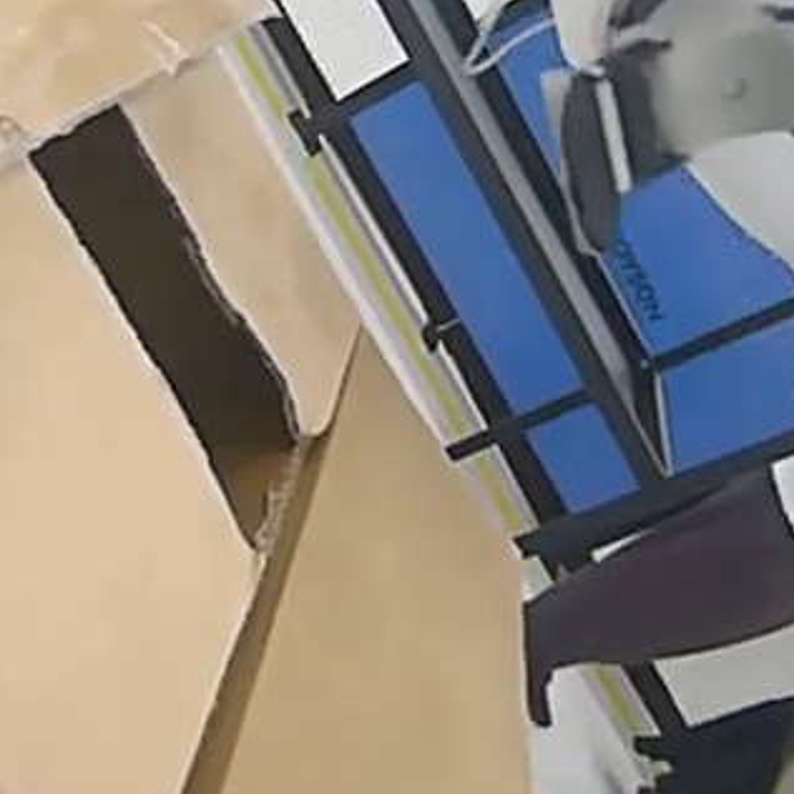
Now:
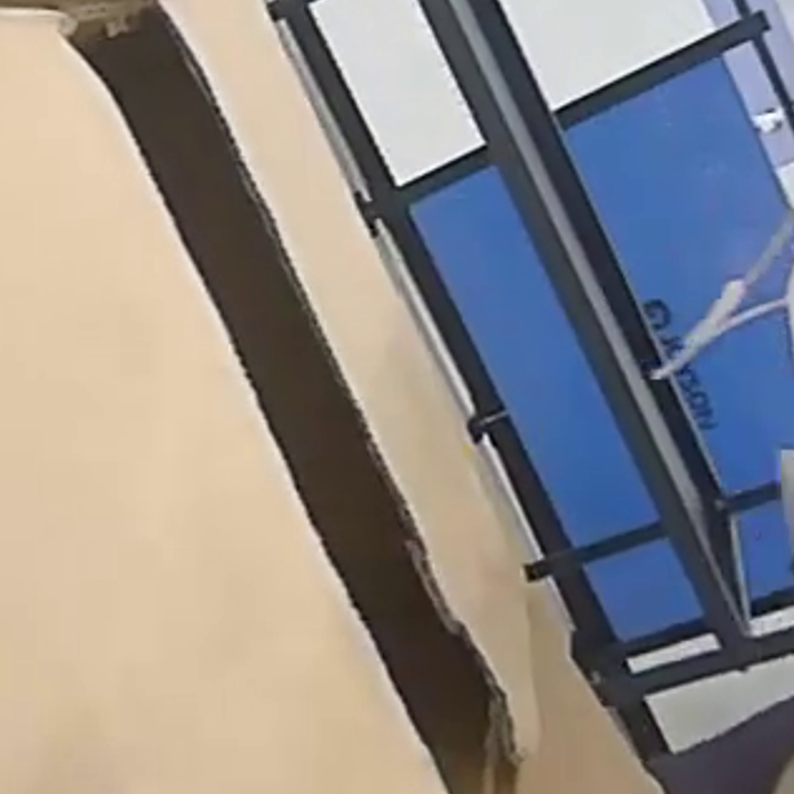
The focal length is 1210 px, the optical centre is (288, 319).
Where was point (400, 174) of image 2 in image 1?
[338, 87]
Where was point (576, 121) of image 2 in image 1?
[504, 27]
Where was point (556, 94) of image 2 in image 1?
out of view
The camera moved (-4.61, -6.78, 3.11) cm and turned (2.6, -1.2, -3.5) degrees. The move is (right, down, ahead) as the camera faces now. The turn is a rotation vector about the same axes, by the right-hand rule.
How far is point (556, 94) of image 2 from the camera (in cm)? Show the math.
Match in image 1: out of view, so can't triangulate
Estimated depth ≈ 318.2 cm
